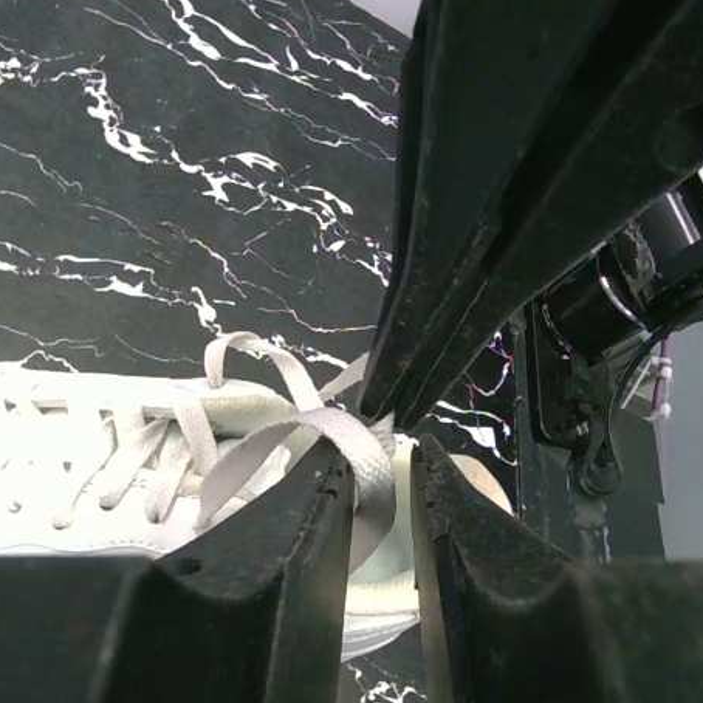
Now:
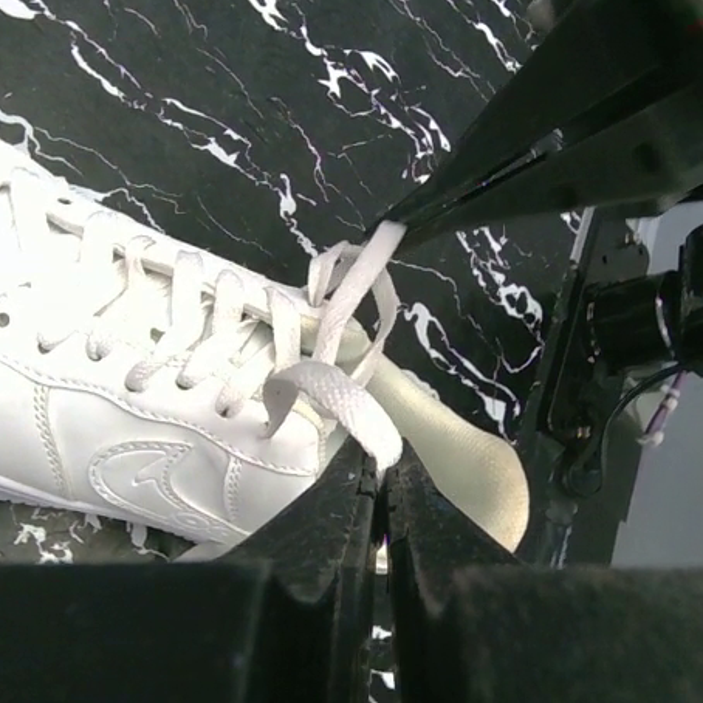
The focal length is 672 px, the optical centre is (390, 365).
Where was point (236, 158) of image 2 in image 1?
[142, 288]
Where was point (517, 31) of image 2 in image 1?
[384, 89]
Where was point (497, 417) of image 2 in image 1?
[489, 443]
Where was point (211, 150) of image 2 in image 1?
[116, 289]
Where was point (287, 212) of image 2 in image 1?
[208, 320]
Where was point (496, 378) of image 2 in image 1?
[474, 406]
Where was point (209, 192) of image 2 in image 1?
[125, 327]
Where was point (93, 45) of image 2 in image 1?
out of view
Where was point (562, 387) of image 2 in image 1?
[546, 393]
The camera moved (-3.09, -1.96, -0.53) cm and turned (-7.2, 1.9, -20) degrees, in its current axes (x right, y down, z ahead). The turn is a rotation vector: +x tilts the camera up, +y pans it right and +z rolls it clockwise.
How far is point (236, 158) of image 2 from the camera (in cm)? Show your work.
Same point in image 1: (142, 288)
Lens distortion: small
With the camera's turn undone = (142, 288) rotated by (7.2, -1.9, 20) degrees = (167, 112)
Parallax in x = 167 - 236 = -69 px
Pixels from centre = 167 - 390 = -223 px
Depth = (focal length × move right - pixels from centre × move ahead) / parallax = (672 × (-3.09) - (-223) × (-0.53)) / (-69) = (-2076.48 - 118.19) / (-69) = -2194.67 / (-69) = 31.8 cm
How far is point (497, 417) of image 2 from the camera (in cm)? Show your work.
Same point in image 1: (489, 443)
Lens distortion: small
With the camera's turn undone = (489, 443) rotated by (7.2, -1.9, 20) degrees = (448, 385)
Parallax in x = 448 - 497 = -49 px
Pixels from centre = 448 - 390 = 58 px
Depth = (focal length × move right - pixels from centre × move ahead) / parallax = (672 × (-3.09) - 58 × (-0.53)) / (-49) = (-2076.48 - (-30.74)) / (-49) = -2045.74 / (-49) = 41.7 cm
